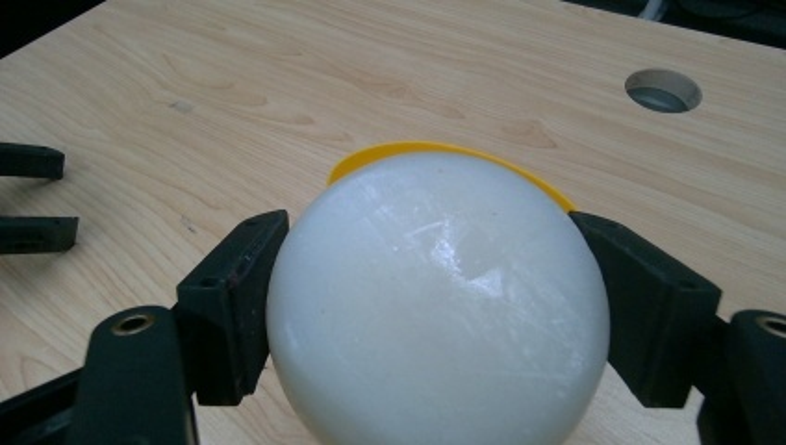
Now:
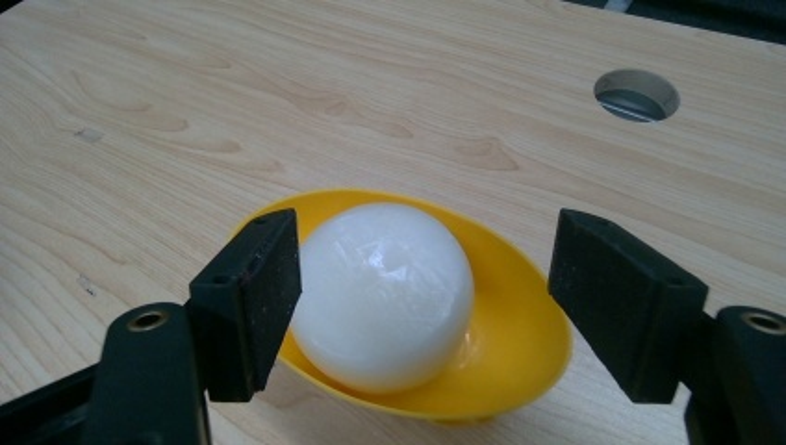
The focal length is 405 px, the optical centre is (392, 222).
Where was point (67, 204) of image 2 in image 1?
[167, 161]
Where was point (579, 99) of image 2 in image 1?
[611, 92]
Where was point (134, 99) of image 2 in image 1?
[218, 78]
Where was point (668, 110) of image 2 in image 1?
[691, 104]
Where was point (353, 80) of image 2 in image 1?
[410, 70]
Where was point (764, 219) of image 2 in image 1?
[773, 195]
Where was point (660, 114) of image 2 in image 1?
[684, 107]
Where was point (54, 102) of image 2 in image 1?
[150, 79]
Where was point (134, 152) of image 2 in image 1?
[221, 122]
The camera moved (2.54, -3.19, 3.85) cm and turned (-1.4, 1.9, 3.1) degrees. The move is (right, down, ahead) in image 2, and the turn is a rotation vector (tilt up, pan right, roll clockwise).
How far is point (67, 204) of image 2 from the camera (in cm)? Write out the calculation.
Same point in image 1: (167, 161)
Lens distortion: small
Corrected for the turn = (167, 161) rotated by (1.4, -1.9, -3.1) degrees = (145, 162)
Shift in x = 145 - 67 = 78 px
Pixels from centre = 145 - 392 = -247 px
Depth = (focal length × move right - pixels from centre × move ahead) / shift = (405 × 2.54 - (-247) × 3.85) / 78 = (1028.7 - (-950.95)) / 78 = 1979.65 / 78 = 25.4 cm
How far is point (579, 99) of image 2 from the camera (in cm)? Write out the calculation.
Same point in image 1: (611, 92)
Lens distortion: small
Corrected for the turn = (611, 92) rotated by (1.4, -1.9, -3.1) degrees = (588, 72)
Shift in y = 72 - 99 = -27 px
Pixels from centre = 72 - 222 = -150 px
Depth = (focal length × move down - pixels from centre × move ahead) / shift = (405 × (-3.19) - (-150) × 3.85) / (-27) = (-1291.95 - (-577.5)) / (-27) = -714.45 / (-27) = 26.5 cm
